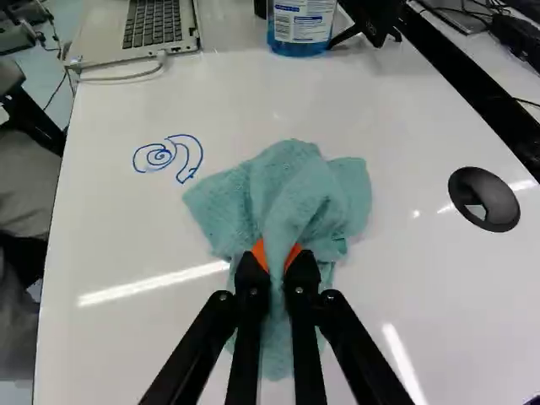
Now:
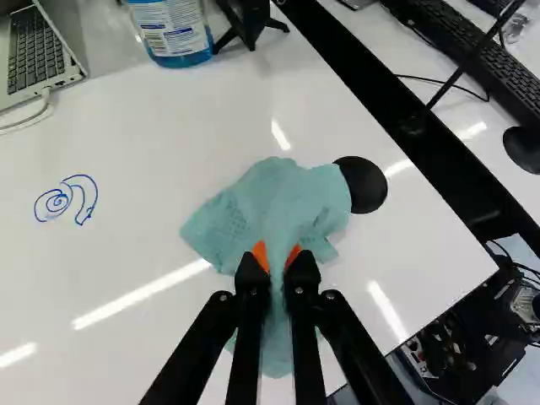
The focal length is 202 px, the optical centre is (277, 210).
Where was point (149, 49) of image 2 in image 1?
[271, 32]
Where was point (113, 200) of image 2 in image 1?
[218, 165]
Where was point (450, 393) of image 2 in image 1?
out of view
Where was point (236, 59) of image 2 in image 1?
[348, 58]
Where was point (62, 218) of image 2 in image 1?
[162, 173]
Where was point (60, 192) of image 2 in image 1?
[163, 148]
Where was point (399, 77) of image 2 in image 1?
[518, 101]
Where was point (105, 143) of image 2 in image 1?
[214, 111]
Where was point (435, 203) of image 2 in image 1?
out of view
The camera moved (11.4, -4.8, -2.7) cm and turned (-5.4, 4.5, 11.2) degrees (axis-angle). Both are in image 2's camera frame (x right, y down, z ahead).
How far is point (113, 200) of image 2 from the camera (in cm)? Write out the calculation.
In image 1: (218, 165)
Lens distortion: small
Without the rotation = (218, 165) rotated by (5.4, -4.5, -11.2) degrees = (189, 158)
Shift in x = 189 - 113 = 76 px
Pixels from centre = 189 - 277 = -88 px
Depth = (focal length * move right - pixels from centre * move ahead) / shift = (202 * 11.4 - (-88) * (-2.7)) / 76 = (2302.8 - 237.6) / 76 = 2065.2 / 76 = 27.2 cm
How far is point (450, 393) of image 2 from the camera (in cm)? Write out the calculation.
In image 1: out of view, so can't triangulate
Depth by eye ≈ 71.4 cm
